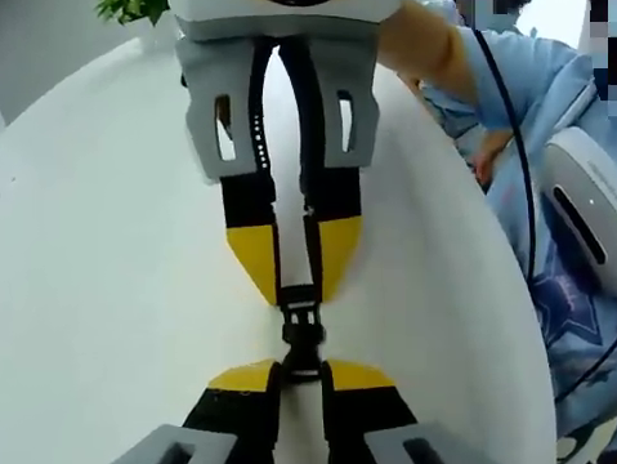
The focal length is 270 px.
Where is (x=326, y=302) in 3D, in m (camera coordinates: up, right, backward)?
(-0.040, 0.010, -0.152)

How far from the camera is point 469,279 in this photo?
165mm

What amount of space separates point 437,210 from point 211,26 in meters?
0.200

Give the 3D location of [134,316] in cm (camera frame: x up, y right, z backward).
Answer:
(-5.2, -10.6, -13.7)

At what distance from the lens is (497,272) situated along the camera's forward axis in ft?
0.555

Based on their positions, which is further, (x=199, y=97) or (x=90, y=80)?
(x=90, y=80)

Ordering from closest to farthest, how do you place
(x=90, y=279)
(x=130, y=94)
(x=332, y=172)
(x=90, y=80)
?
(x=332, y=172) < (x=90, y=279) < (x=130, y=94) < (x=90, y=80)

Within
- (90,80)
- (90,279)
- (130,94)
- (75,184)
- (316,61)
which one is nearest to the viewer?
(316,61)

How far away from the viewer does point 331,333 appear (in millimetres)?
141

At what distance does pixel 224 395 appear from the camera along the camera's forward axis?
0.246 ft

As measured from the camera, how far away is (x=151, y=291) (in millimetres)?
148

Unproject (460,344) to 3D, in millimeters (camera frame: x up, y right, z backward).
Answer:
(-67, 93, -136)

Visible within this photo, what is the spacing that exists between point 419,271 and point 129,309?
0.188 meters

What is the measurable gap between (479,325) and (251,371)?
0.467 ft

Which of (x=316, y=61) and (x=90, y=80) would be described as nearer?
(x=316, y=61)

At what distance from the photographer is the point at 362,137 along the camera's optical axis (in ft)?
0.395

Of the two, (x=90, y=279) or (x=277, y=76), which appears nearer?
(x=90, y=279)

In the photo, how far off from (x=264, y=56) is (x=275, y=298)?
125mm

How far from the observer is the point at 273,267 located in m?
0.133

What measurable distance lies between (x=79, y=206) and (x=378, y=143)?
0.997ft

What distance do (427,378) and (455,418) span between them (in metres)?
0.032

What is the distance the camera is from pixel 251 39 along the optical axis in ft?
0.313

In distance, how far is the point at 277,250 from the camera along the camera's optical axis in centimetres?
13.2
